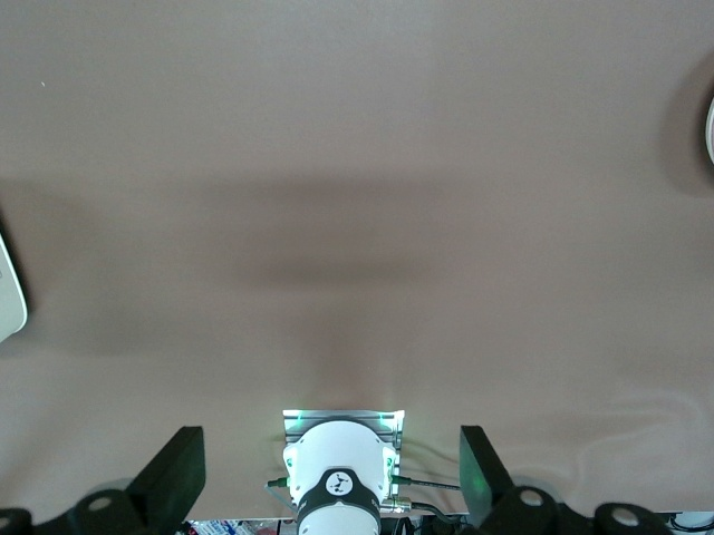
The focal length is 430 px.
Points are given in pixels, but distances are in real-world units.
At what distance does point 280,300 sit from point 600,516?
533mm

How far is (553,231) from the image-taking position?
1.885 feet

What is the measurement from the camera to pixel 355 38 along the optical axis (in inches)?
18.49

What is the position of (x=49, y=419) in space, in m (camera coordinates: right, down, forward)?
(-0.491, 0.233, 0.677)

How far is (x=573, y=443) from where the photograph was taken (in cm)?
74.2

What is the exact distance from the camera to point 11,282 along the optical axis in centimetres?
55.7

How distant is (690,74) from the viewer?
0.497m

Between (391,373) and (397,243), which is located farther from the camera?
(391,373)

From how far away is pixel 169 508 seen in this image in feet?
0.402

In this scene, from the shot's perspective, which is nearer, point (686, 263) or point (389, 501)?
point (686, 263)

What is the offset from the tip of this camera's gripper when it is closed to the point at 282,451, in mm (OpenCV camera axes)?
(-120, 241, 561)

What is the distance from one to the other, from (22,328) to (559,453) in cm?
87.1

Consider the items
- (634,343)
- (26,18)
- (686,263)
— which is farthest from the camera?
(634,343)

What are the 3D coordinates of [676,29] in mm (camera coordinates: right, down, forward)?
(351, -270, 477)

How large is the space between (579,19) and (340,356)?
1.691ft

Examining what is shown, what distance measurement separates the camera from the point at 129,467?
0.729 metres

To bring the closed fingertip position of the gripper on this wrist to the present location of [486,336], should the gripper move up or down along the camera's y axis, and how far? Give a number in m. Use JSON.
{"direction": "down", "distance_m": 0.032}

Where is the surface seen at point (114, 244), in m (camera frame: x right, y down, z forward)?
(-0.320, -0.036, 0.559)

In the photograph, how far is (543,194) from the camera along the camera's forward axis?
0.552 m

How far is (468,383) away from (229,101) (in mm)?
523

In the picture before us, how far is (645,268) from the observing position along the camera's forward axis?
60.3 centimetres

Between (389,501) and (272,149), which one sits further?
(389,501)

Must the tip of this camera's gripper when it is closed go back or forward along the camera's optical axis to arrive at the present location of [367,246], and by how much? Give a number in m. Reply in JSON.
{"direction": "forward", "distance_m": 0.409}

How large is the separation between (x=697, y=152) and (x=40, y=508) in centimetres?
116.4

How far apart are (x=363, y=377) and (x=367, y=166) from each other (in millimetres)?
321

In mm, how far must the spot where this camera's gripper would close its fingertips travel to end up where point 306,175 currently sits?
412

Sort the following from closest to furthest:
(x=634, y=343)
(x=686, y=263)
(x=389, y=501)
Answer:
(x=686, y=263) < (x=634, y=343) < (x=389, y=501)
